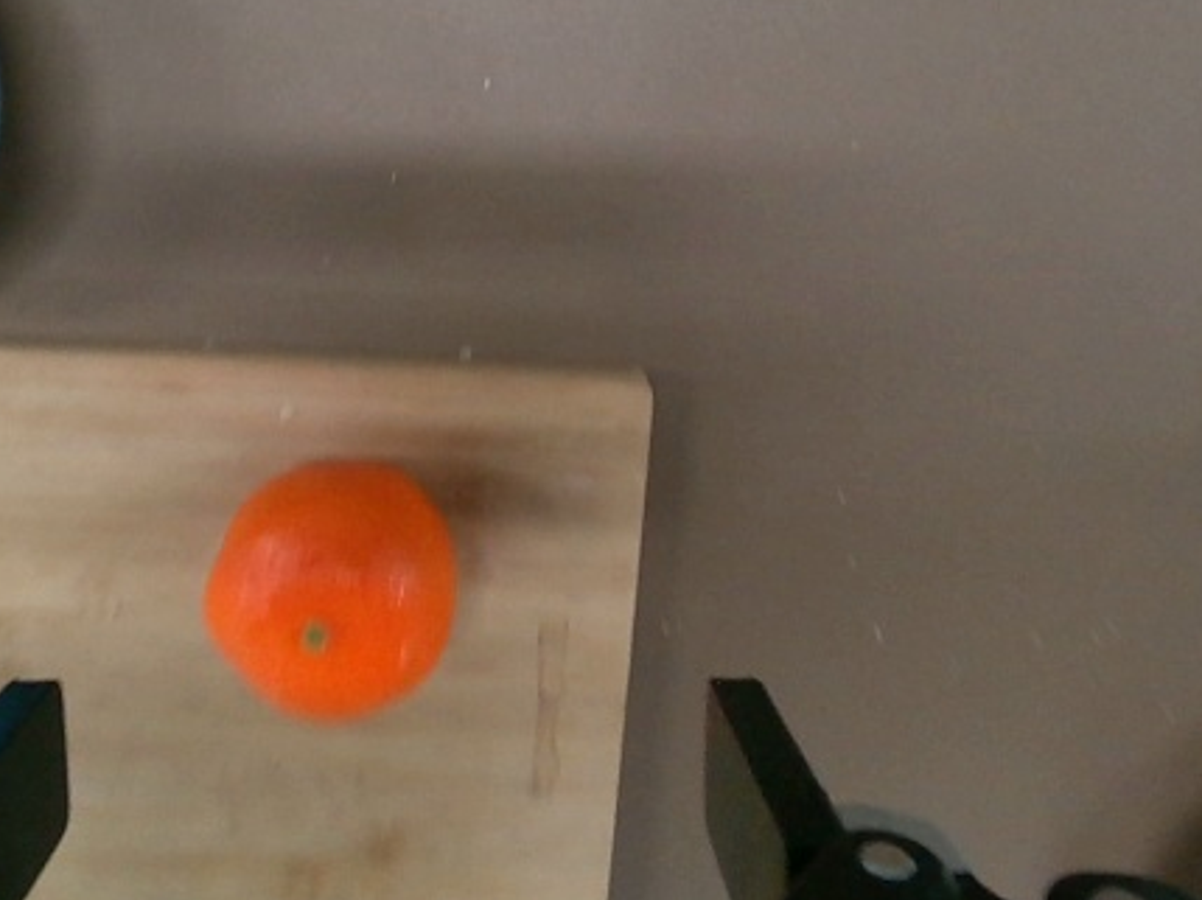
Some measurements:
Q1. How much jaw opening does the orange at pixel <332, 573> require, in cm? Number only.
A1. 7.1

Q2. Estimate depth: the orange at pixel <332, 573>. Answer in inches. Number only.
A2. 11.8

